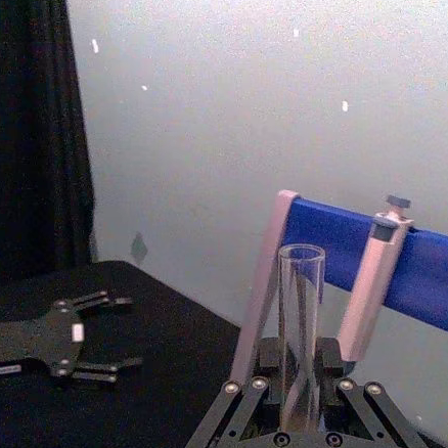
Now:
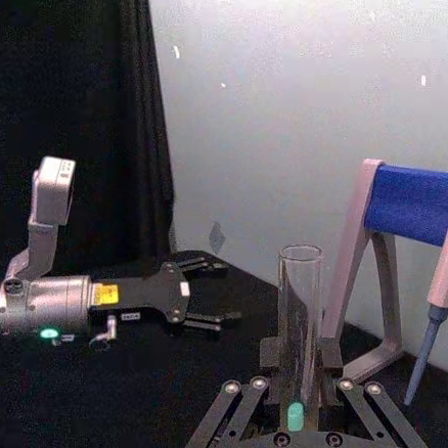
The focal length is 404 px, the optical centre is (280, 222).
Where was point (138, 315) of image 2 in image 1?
[18, 367]
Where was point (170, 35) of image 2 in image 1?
[88, 26]
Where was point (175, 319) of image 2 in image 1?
[62, 372]
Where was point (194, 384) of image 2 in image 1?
[93, 430]
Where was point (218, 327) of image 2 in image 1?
[113, 378]
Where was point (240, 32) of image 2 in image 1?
[162, 32]
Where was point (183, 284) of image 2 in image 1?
[76, 327]
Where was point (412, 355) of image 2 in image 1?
hidden
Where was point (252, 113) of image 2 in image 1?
[174, 120]
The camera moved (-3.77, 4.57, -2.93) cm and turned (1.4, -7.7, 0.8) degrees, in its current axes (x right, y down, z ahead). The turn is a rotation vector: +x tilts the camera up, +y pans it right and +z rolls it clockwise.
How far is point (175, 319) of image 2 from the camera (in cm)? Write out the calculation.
In image 1: (62, 372)
Lens distortion: small
Without the rotation = (62, 372) rotated by (-1.4, 7.7, -0.8) degrees = (128, 377)
Shift in y = 377 - 319 = 58 px
Pixels from centre = 377 - 222 = 155 px
Depth = (focal length × move down - pixels from centre × move ahead) / shift = (404 × 4.57 - 155 × (-2.93)) / 58 = (1846.28 - (-454.15)) / 58 = 2300.43 / 58 = 39.7 cm
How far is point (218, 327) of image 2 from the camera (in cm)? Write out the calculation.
In image 1: (113, 378)
Lens distortion: small
Without the rotation = (113, 378) rotated by (-1.4, 7.7, -0.8) degrees = (174, 384)
Shift in y = 384 - 327 = 57 px
Pixels from centre = 384 - 222 = 162 px
Depth = (focal length × move down - pixels from centre × move ahead) / shift = (404 × 4.57 - 162 × (-2.93)) / 57 = (1846.28 - (-474.66)) / 57 = 2320.94 / 57 = 40.7 cm
